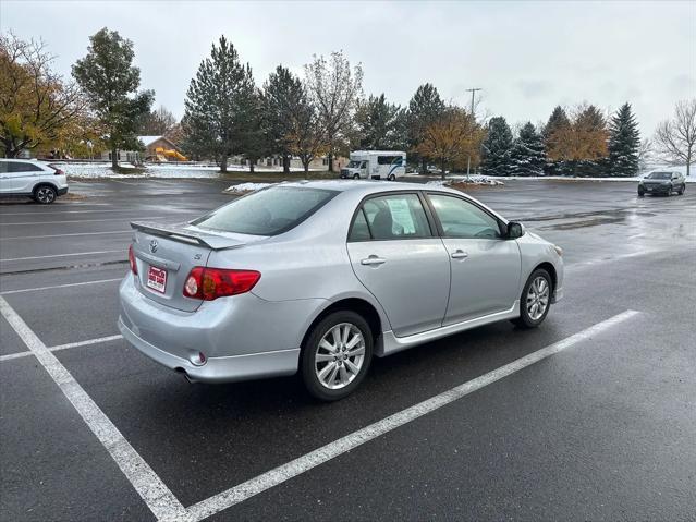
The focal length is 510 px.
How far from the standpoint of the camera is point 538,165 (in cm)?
6691

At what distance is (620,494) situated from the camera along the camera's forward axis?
107 inches

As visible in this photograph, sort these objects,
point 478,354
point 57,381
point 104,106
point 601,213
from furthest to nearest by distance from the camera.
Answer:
point 104,106
point 601,213
point 478,354
point 57,381

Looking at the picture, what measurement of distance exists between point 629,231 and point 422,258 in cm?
1352

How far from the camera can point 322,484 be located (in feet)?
9.01

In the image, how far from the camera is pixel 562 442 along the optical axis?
3206mm

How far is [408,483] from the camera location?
2769 millimetres

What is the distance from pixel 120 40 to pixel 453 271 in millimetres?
45563

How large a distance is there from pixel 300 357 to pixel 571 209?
22.1 meters

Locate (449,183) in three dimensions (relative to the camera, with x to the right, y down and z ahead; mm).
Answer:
(8746, -6678, 43678)

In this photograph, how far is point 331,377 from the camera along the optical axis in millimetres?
3615

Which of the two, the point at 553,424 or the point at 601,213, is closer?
the point at 553,424

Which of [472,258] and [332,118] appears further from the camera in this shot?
[332,118]

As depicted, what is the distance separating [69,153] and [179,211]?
39.8ft

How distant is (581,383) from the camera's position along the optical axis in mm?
4123

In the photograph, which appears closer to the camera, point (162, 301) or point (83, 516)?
point (83, 516)

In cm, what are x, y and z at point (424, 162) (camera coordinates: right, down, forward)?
(1031, -1326, 6843)

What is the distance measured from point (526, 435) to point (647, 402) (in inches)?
47.5

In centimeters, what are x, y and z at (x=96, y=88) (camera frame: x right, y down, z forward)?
(-2022, -1383, 4068)

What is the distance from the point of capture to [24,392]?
373 cm

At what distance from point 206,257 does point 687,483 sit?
309 centimetres

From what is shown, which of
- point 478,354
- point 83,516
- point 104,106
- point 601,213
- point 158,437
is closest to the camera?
point 83,516

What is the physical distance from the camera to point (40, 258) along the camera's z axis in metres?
9.07
